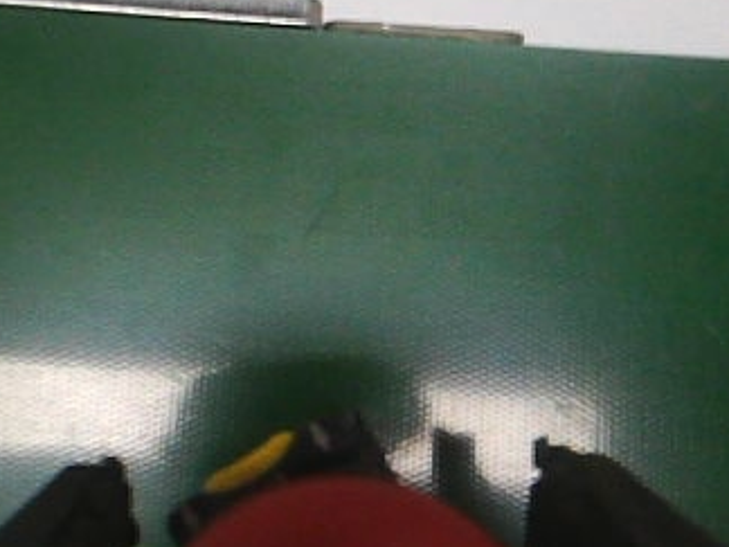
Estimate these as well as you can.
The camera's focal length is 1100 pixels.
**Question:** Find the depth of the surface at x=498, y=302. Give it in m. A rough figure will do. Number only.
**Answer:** 0.17

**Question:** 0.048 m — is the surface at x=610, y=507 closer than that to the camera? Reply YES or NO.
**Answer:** NO.

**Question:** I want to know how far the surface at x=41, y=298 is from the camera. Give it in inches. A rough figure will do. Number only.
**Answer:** 7

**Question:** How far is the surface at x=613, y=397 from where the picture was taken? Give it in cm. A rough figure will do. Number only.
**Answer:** 17

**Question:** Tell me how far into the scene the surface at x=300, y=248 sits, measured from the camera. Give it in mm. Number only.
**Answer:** 174

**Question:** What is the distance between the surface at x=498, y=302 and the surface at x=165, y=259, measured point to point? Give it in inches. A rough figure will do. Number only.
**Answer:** 2

